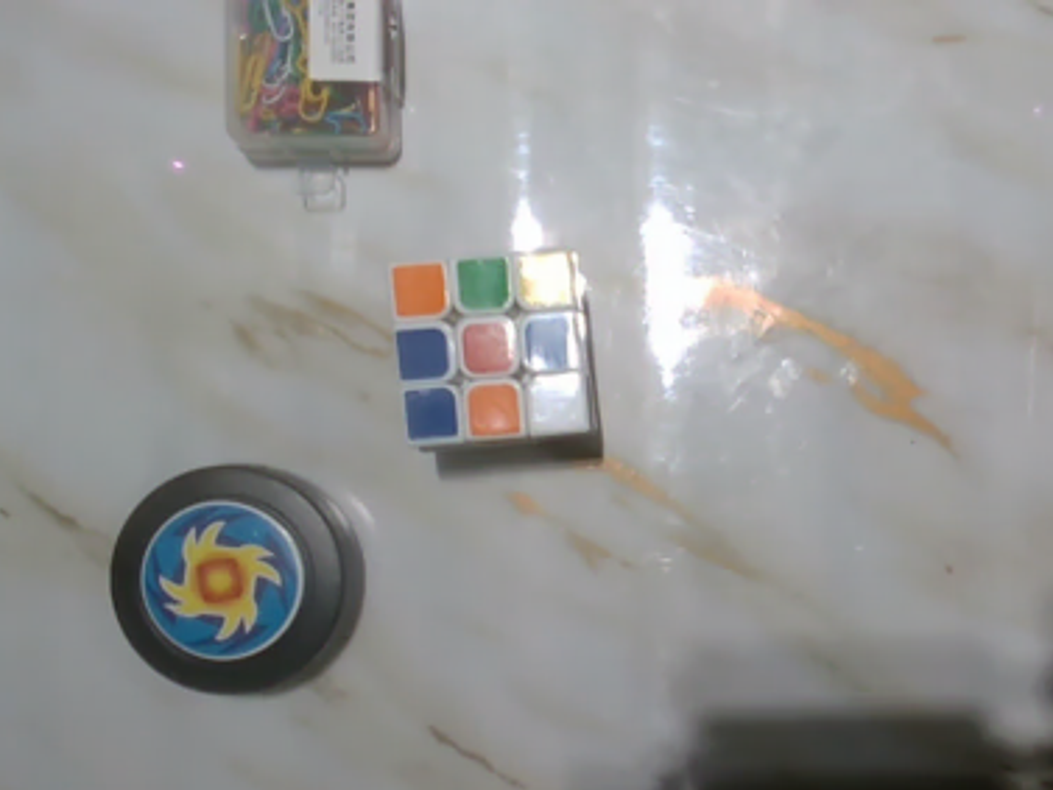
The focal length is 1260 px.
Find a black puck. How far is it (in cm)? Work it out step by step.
Pixel: (238, 570)
Edge pixels: (237, 467), (237, 693)
Span in pixels = 693 − 467 = 226 px
Actual span ≈ 7.2 cm
Distance from the camera = focal length × actual span / span in pixels = 1260 × 7.2 / 226 = 40.1 cm
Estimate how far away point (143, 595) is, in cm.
39.8
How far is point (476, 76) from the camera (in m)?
0.42
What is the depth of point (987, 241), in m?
0.42
